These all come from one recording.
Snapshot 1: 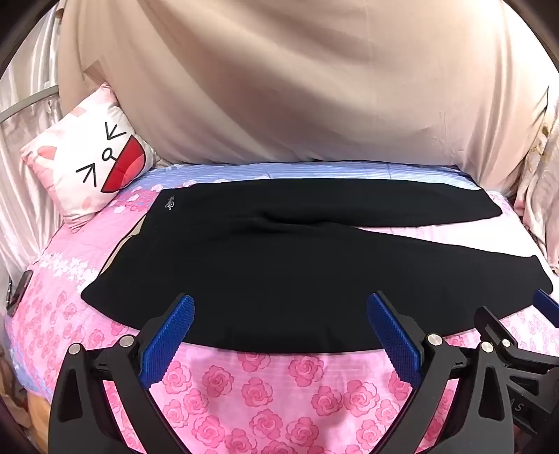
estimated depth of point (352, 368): 18 cm
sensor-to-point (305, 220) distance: 34 cm
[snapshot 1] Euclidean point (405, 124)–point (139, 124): 70 cm
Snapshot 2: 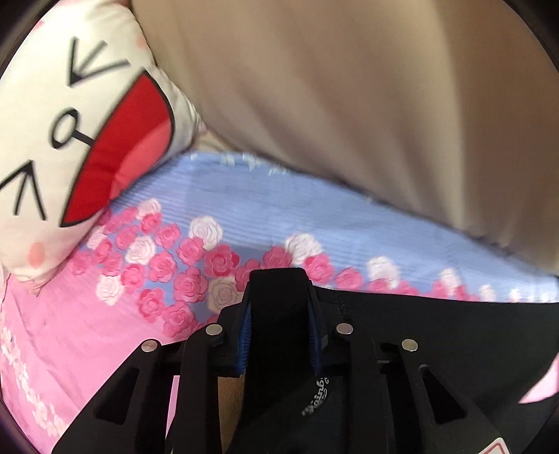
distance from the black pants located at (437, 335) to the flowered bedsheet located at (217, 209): 26 cm
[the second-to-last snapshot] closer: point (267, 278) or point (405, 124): Point (267, 278)
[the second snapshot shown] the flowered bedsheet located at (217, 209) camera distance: 23 cm
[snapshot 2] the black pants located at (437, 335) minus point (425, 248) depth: -8 cm
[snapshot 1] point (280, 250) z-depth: 30 cm
